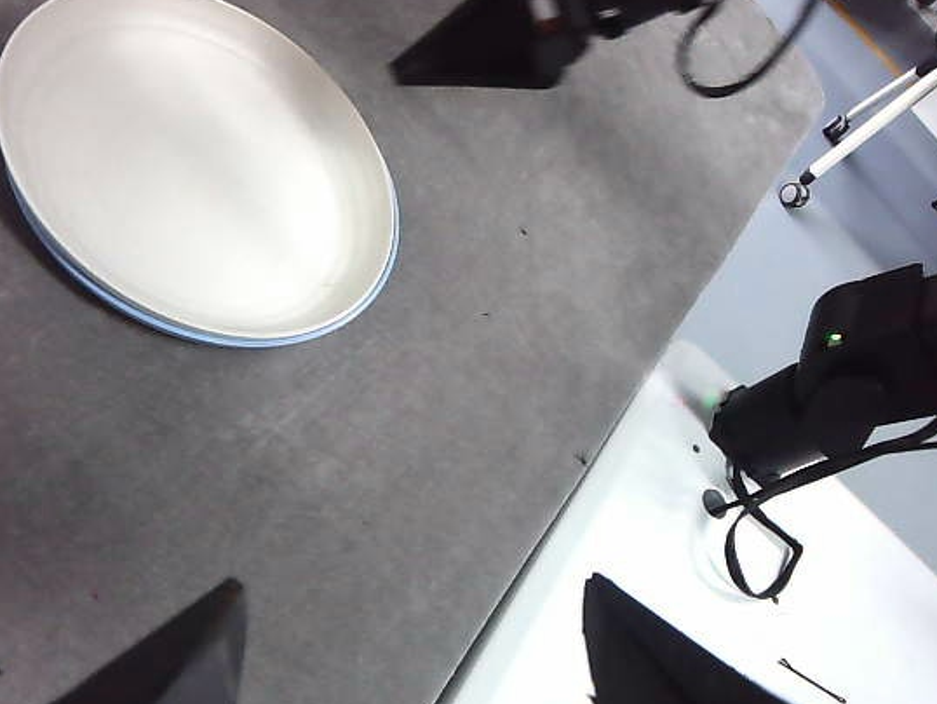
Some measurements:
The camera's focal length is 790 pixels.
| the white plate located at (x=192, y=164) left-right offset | left 12 cm |
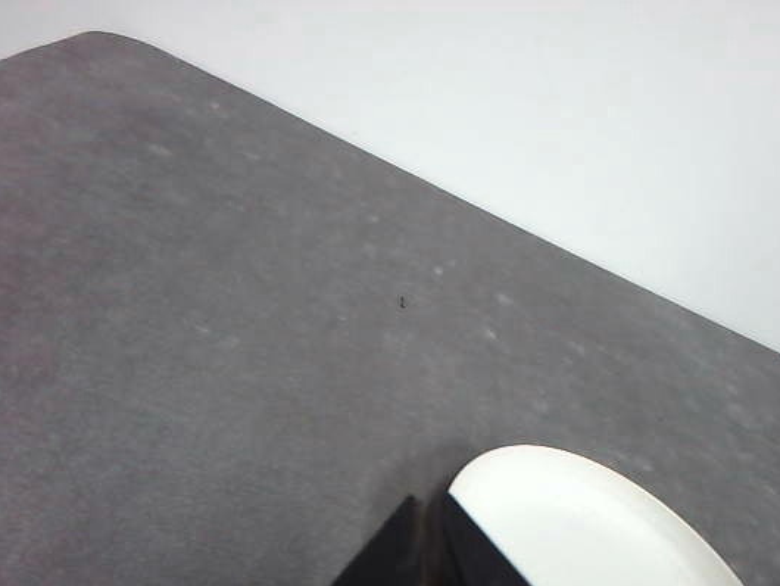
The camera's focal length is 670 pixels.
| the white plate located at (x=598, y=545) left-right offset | right 9 cm |
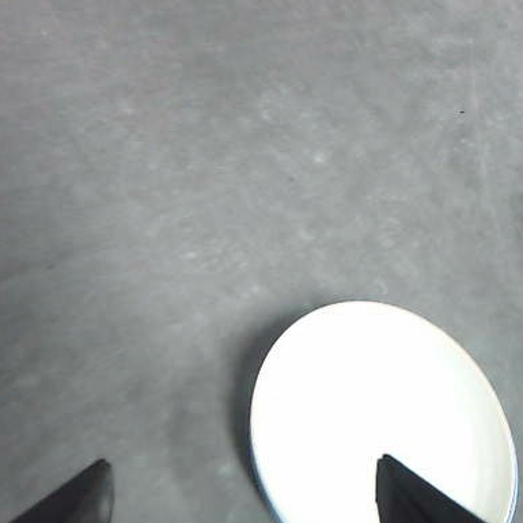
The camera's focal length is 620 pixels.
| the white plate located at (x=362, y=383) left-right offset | right 9 cm |
